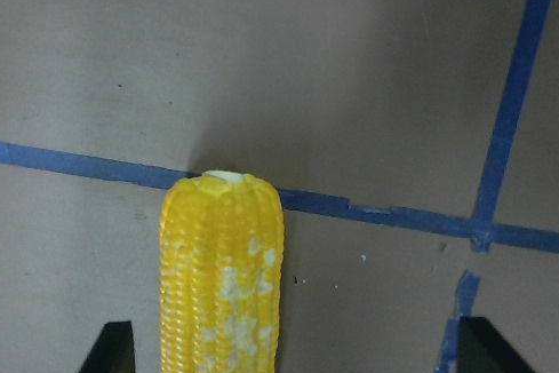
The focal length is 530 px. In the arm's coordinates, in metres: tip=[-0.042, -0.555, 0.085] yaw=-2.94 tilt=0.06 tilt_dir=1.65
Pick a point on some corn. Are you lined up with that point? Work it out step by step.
Corn: at (222, 216)
Going straight down, the gripper lands at: (283, 263)
Gap right in the image ≈ -0.023 m
Gap up in the image ≈ 0.023 m
Image right, in the arm's axes = (cos(yaw), sin(yaw)) = (cos(-2.94), sin(-2.94)) = (-0.980, -0.200)
Image up, in the arm's axes = (-sin(yaw), cos(yaw)) = (0.200, -0.980)
Move = gap right × image right + gap up × image up = -0.023 × (-0.980, -0.200) + 0.023 × (0.200, -0.980) = (0.027, -0.018) m
Goal = tip + move = (-0.042, -0.555) + (0.027, -0.018) = (-0.015, -0.573) m
Length of the move = √(0.027² + (-0.018)²) = 0.032 m
Lined up (within 0.02 m)? 0.032 ≥ 0.02, so no
